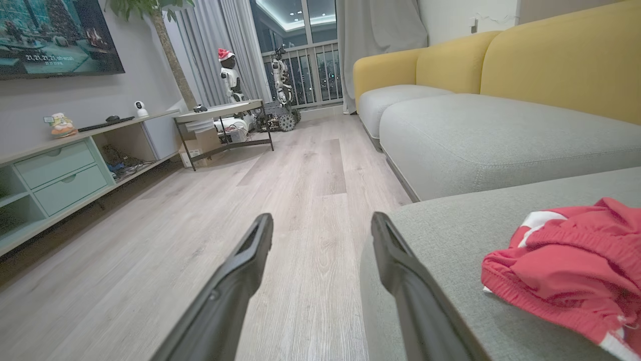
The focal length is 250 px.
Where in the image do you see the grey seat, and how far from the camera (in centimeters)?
(450, 235), 34.1 centimeters

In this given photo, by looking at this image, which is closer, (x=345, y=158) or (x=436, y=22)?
(x=345, y=158)

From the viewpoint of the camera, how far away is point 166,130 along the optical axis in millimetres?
2050

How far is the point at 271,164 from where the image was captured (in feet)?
6.449

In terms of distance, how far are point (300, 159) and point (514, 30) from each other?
144.9 centimetres

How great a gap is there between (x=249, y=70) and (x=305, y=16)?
1051 mm

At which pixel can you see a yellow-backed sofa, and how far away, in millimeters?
(501,65), 1255 millimeters

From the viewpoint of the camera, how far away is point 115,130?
1.890m

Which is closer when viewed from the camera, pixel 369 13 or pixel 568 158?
pixel 568 158

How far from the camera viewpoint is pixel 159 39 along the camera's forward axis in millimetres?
2387

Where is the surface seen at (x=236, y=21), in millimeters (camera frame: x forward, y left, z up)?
(3152, 1063, 2040)

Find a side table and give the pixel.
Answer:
(220, 116)

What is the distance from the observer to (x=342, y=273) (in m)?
0.795

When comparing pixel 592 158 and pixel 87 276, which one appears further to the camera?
pixel 87 276

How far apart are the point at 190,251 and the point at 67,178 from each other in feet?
3.026

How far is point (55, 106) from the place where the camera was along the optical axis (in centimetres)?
156.5

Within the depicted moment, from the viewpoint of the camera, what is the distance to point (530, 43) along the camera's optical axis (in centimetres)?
104.7

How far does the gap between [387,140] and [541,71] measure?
2.291ft

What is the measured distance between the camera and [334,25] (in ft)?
11.071

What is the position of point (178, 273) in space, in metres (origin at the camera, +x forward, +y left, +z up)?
(0.931, 0.531, -0.341)

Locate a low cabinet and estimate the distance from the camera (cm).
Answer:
[60, 170], 128.5 cm
